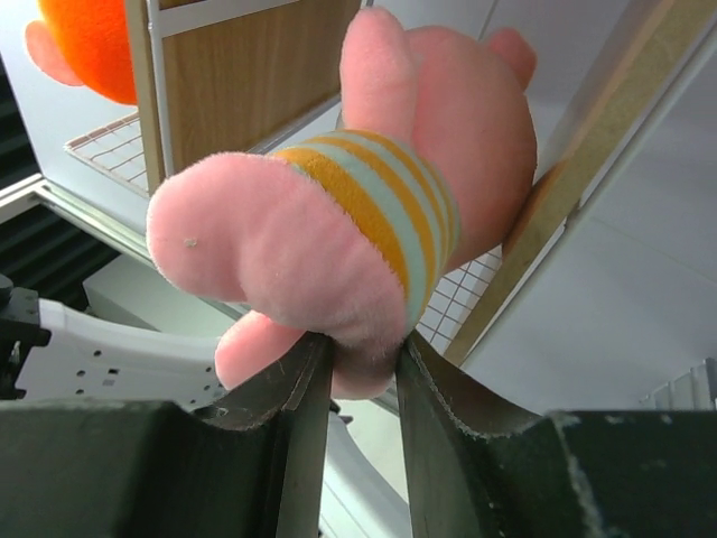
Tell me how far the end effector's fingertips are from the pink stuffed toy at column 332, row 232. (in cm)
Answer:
5.2
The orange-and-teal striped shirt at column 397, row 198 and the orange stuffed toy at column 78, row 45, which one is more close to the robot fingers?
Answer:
orange-and-teal striped shirt
